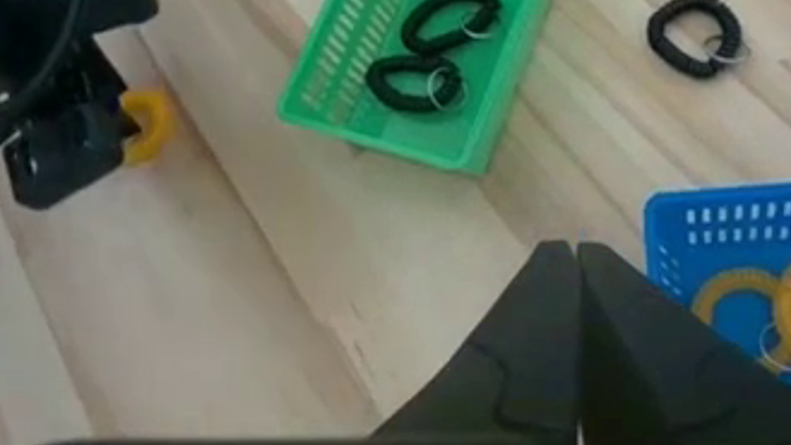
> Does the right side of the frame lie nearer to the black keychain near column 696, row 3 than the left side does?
Yes
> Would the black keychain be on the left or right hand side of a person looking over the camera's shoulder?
Right
